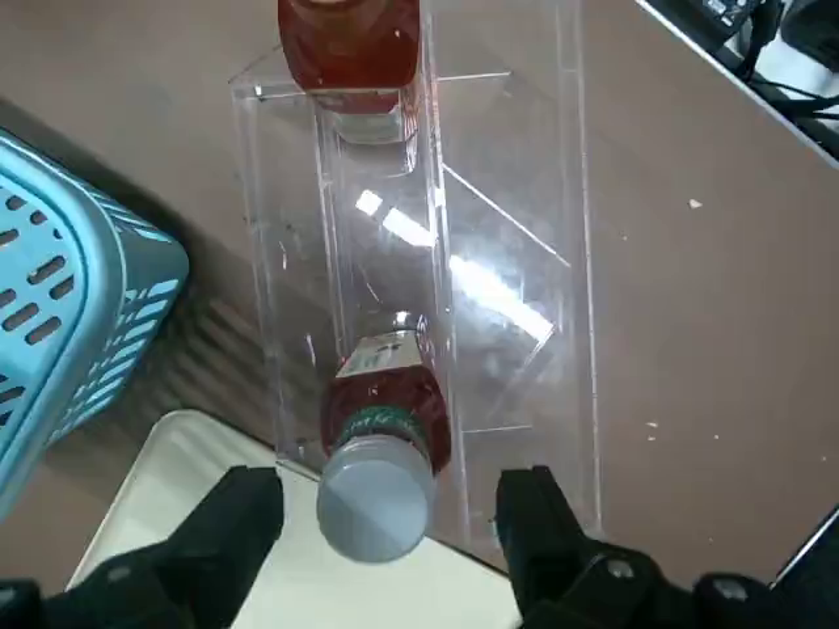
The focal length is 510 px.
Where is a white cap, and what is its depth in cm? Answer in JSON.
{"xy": [376, 481], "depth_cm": 16.7}
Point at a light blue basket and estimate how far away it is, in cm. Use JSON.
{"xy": [92, 275], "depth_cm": 25.4}
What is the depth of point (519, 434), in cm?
45.5
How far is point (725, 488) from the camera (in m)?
0.46
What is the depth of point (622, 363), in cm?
44.8
